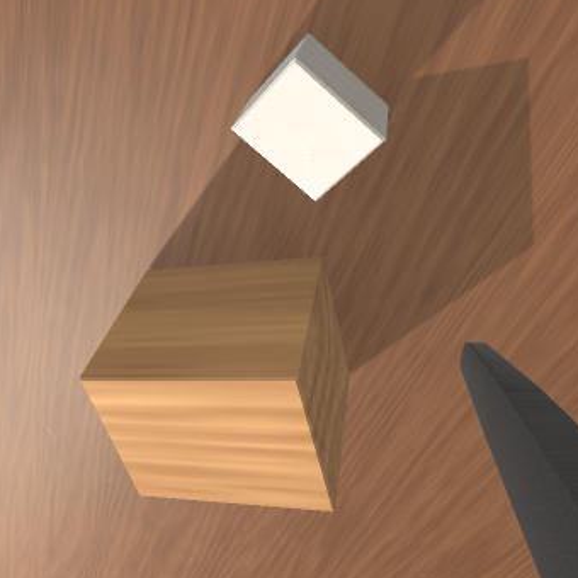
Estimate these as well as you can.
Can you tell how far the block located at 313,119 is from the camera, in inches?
The camera is 5.0in from the block located at 313,119.
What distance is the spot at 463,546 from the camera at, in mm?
Depth: 251mm.
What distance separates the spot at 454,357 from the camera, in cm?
About 19.2cm.
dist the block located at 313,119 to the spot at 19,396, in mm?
Approximately 195mm.
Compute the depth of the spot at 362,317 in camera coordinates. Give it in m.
Close to 0.188m.
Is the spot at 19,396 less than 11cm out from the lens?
no
